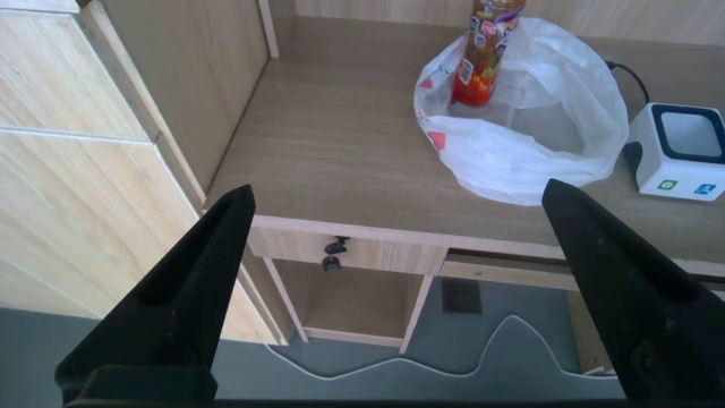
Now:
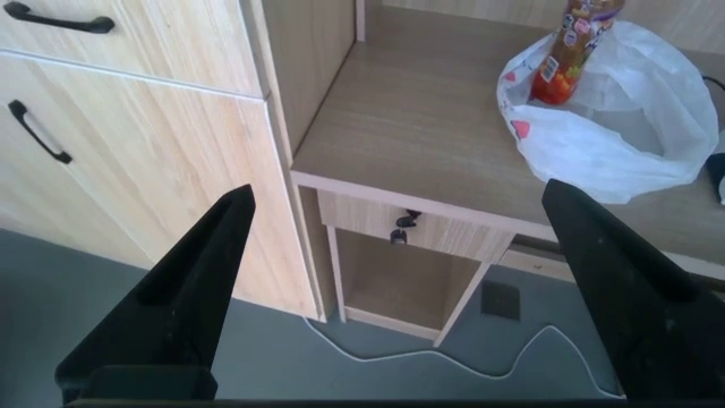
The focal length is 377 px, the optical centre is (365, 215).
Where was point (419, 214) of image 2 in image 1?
[348, 239]
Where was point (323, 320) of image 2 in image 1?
[284, 343]
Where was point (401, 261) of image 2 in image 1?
[353, 275]
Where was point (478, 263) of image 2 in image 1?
[421, 276]
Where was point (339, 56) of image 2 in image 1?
[250, 76]
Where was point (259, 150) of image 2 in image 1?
[164, 192]
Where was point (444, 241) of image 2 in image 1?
[381, 260]
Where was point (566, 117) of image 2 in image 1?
[480, 125]
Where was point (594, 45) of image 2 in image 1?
[504, 46]
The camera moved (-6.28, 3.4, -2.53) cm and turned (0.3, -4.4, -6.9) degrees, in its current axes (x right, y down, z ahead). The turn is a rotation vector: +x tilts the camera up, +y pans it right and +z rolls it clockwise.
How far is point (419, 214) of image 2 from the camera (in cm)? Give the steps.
Same point in image 1: (348, 239)
Lens distortion: small
Corrected for the turn = (348, 239) rotated by (-0.3, 4.4, 6.9) degrees = (374, 240)
Parallax in x = 374 − 419 = -45 px
Pixels from centre = 374 − 365 = 9 px
Depth = (focal length × move right − pixels from centre × move ahead) ÷ parallax = (377 × (-6.28) − 9 × (-2.53)) ÷ (-45) = (-2367.56 − (-22.77)) ÷ (-45) = -2344.79 ÷ (-45) = 52.1 cm
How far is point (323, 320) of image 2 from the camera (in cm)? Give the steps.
Same point in image 1: (284, 343)
Lens distortion: small
Corrected for the turn = (284, 343) rotated by (-0.3, 4.4, 6.9) degrees = (299, 334)
Parallax in x = 299 − 323 = -24 px
Pixels from centre = 299 − 365 = -66 px
Depth = (focal length × move right − pixels from centre × move ahead) ÷ parallax = (377 × (-6.28) − (-66) × (-2.53)) ÷ (-24) = (-2367.56 − 166.98) ÷ (-24) = -2534.54 ÷ (-24) = 105.6 cm
